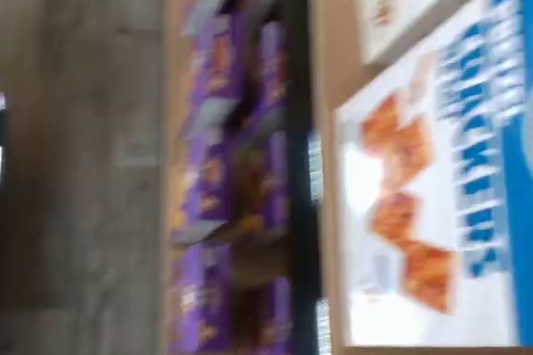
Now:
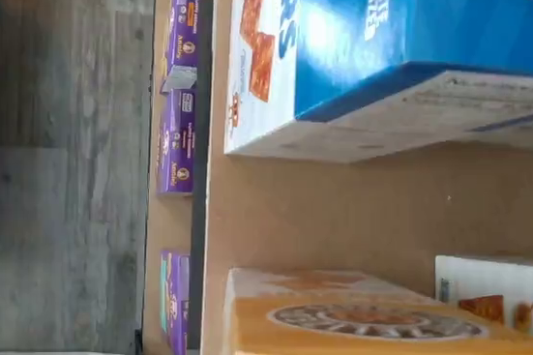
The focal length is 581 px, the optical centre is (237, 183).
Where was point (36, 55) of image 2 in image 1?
[41, 214]
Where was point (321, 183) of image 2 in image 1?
out of view
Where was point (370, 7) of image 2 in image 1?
out of view
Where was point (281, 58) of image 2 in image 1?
[473, 277]
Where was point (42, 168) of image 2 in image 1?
[45, 331]
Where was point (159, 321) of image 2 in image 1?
out of view
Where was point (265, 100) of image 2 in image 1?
[444, 311]
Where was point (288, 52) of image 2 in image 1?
[491, 275]
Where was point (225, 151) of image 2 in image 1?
[351, 344]
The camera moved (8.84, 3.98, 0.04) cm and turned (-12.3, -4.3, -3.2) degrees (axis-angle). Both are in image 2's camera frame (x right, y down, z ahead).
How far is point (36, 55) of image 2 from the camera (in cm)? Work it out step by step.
Match in image 1: (41, 214)
Lens distortion: small
Corrected for the turn = (41, 214) rotated by (12.3, 4.3, 3.2) degrees = (88, 79)
Shift in x = 88 − 36 = 52 px
Pixels from centre = 88 − 237 = -149 px
Depth = (focal length × move right − pixels from centre × move ahead) / shift = (581 × 8.84 − (-149) × 0.04) / 52 = (5136.04 − (-5.96)) / 52 = 5142 / 52 = 98.9 cm
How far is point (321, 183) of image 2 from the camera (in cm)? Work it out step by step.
Match in image 1: out of view, so can't triangulate
Depth by eye ≈ 33.5 cm
